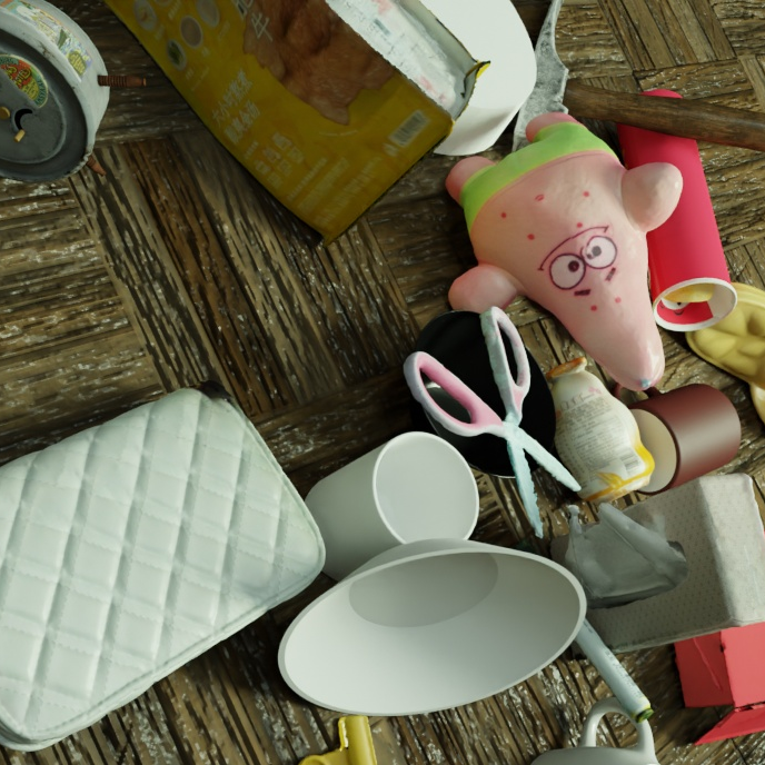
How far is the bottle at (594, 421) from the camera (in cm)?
77.1
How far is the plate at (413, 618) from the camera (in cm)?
58.3
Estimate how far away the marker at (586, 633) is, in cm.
68.5
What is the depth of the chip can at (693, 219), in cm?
89.5
